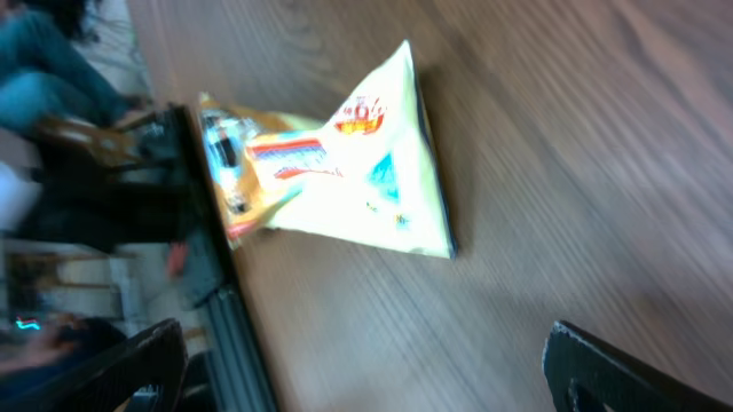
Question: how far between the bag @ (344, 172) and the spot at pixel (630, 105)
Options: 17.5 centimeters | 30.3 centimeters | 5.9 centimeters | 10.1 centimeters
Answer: 17.5 centimeters

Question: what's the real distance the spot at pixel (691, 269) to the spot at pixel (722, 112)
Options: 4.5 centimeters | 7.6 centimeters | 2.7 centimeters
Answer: 7.6 centimeters

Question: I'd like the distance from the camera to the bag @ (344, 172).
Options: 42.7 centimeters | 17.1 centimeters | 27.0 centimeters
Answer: 27.0 centimeters

